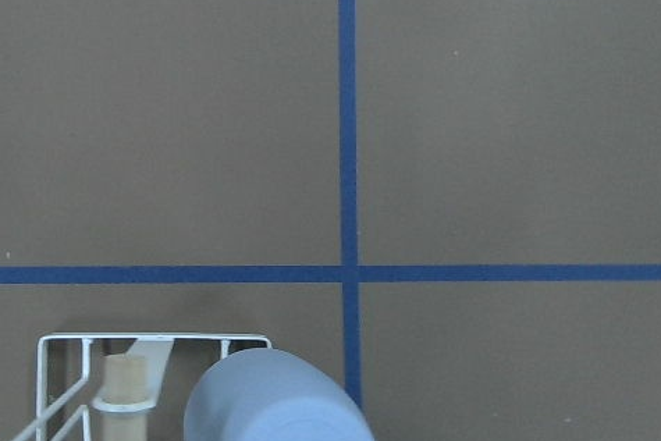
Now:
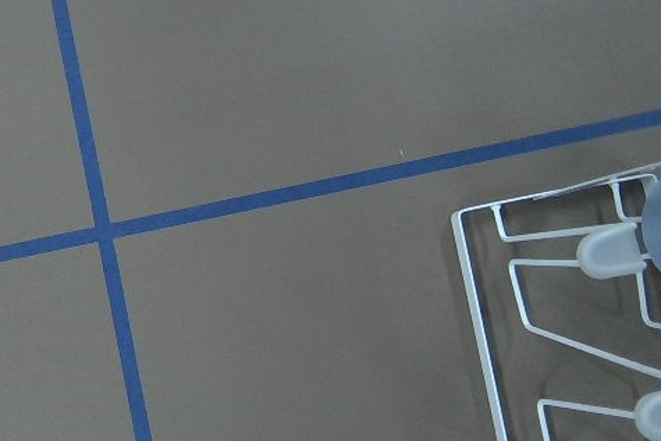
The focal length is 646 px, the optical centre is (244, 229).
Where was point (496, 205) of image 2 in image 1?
[87, 338]
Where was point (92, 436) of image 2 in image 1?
out of view
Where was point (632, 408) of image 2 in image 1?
out of view
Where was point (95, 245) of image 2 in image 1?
out of view
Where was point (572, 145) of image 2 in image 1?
[199, 286]
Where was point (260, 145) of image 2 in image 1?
out of view
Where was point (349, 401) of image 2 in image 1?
out of view
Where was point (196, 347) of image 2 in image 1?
out of view
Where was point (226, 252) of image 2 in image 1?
out of view
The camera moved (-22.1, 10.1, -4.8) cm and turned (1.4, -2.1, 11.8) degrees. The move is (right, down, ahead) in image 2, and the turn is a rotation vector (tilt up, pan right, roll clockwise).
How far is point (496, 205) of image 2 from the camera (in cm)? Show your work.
In image 1: (87, 338)
Lens distortion: small
Corrected for the turn = (87, 338) rotated by (-1.4, 2.1, -11.8) degrees = (138, 381)
Shift in x = 138 − 496 = -358 px
Pixels from centre = 138 − 244 = -106 px
Depth = (focal length × move right − pixels from centre × move ahead) ÷ shift = (646 × (-22.1) − (-106) × (-4.8)) ÷ (-358) = (-14276.6 − 508.8) ÷ (-358) = -14785.4 ÷ (-358) = 41.3 cm
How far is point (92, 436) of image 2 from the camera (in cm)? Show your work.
In image 1: out of view, so can't triangulate
Estimated depth ≈ 41.6 cm
